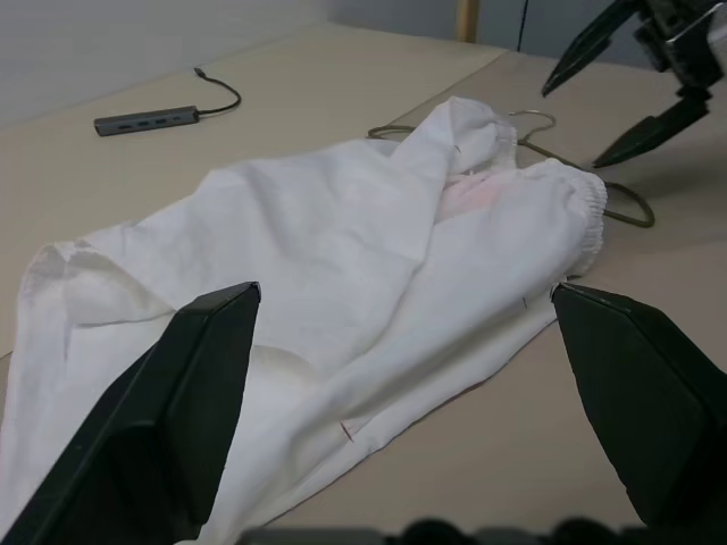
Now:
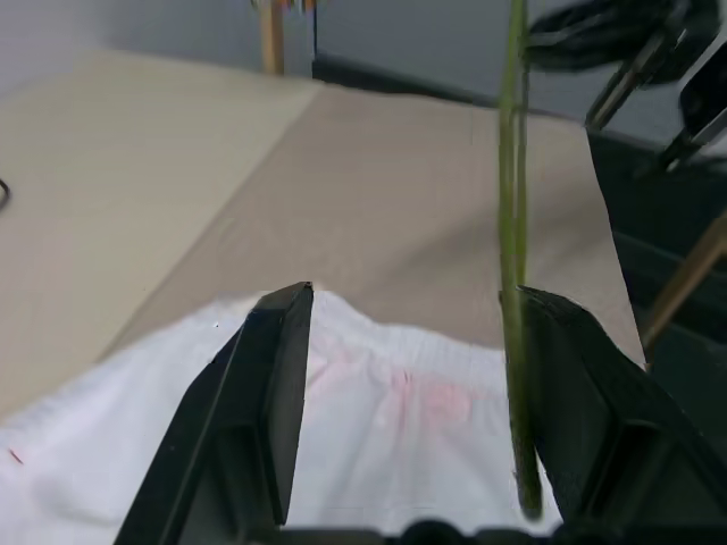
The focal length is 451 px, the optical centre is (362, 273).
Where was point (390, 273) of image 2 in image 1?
hidden
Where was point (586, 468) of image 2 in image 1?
on the gripper
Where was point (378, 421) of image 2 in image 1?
[480, 261]
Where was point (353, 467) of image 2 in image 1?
[445, 284]
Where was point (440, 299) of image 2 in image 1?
hidden
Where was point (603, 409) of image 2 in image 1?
on the gripper
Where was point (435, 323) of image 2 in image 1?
hidden
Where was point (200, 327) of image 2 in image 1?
[347, 168]
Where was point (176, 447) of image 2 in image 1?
on the gripper
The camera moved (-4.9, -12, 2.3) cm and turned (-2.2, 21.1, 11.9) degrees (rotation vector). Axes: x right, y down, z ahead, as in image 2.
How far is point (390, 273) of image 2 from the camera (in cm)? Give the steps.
Same point in image 1: hidden, so can't triangulate
Estimated depth ~ 41.9 cm
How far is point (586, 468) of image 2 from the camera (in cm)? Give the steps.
Same point in image 1: it moves with the camera, so can't triangulate
Estimated depth ~ 6.8 cm
